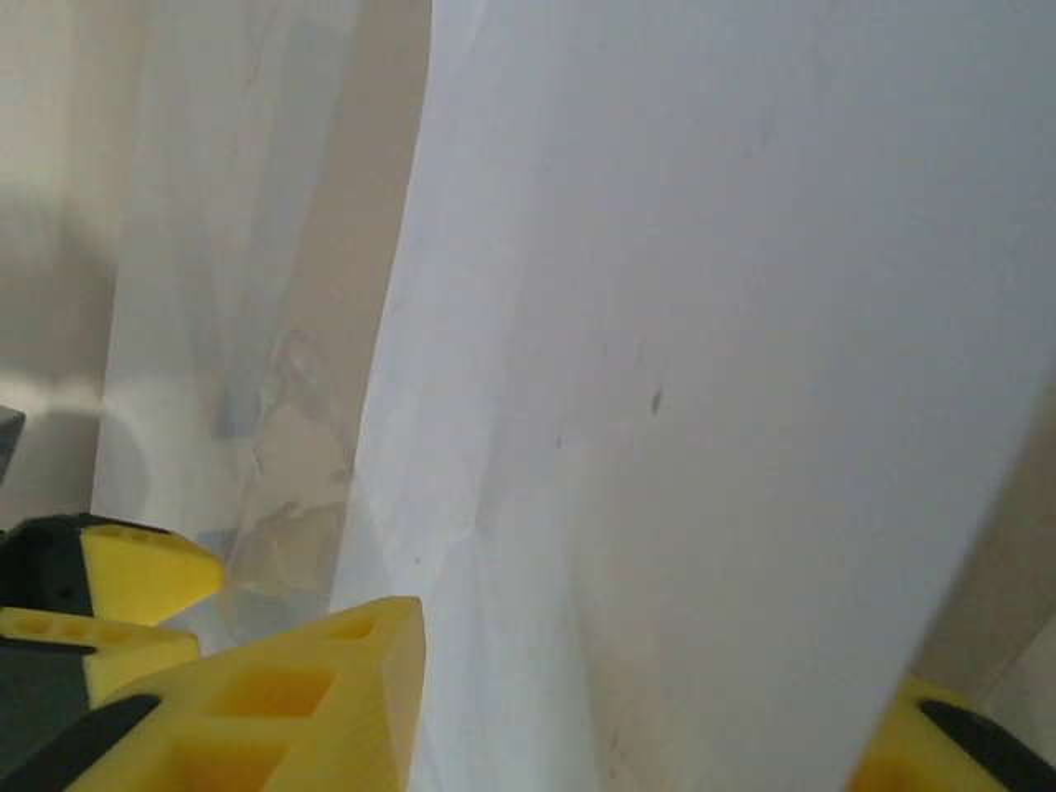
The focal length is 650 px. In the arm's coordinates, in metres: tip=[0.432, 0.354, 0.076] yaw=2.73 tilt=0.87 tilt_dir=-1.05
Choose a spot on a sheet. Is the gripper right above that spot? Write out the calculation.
Sheet: pixel (711, 330)
Spot straight below the gripper: (724, 559)
Gap right in the picture ≈ -0.002 m
Gap up in the picture ≈ 0.048 m
Picture right, in the arm's axes = (cos(yaw), sin(yaw)) = (cos(2.73), sin(2.73)) = (-0.916, 0.400)
Picture up, in the arm's axes = (-sin(yaw), cos(yaw)) = (-0.400, -0.916)
Move = gap right × picture right + gap up × picture up = -0.002 × (-0.916, 0.400) + 0.048 × (-0.400, -0.916) = (-0.017, -0.045) m
New position = tip + move = (0.432, 0.354) + (-0.017, -0.045) = (0.415, 0.309) m
Length of the move = √((-0.017)² + (-0.045)²) = 0.048 m
Lined up (within 0.02 m)? 0.048 ≥ 0.02, so no
